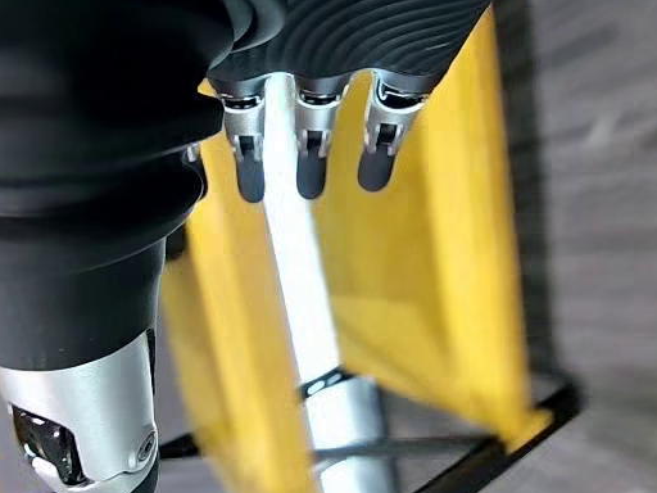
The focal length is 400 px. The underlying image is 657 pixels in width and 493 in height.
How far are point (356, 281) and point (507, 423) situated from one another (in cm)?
33.2

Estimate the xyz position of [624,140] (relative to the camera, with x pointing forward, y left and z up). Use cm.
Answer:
(53.5, -35.5, 12.7)

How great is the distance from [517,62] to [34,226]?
69.0cm

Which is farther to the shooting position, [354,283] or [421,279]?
[354,283]

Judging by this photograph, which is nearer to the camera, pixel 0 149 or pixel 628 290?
pixel 0 149

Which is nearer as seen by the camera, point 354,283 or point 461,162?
point 461,162

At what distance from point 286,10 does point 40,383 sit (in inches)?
2.95

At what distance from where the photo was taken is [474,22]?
95 mm

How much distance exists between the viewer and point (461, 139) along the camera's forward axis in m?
0.502

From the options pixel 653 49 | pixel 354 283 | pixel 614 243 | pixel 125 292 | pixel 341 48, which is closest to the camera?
pixel 125 292

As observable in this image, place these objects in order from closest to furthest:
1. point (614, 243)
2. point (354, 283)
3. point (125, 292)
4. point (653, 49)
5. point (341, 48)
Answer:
point (125, 292) < point (341, 48) < point (653, 49) < point (614, 243) < point (354, 283)

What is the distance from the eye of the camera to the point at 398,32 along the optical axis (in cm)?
9.1

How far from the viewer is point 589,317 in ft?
2.057

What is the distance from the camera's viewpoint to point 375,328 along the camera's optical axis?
30.40 inches

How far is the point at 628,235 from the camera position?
0.560 m

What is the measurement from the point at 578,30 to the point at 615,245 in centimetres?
27.7

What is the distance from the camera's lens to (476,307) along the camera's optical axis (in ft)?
1.818

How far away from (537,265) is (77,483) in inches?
27.67

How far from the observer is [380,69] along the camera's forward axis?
0.113 meters

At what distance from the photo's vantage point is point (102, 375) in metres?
0.067

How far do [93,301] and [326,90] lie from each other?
0.363ft

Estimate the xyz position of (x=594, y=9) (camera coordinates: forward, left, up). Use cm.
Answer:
(52.1, -31.3, 28.0)

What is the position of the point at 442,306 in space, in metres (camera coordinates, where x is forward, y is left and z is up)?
(0.607, -0.162, -0.087)
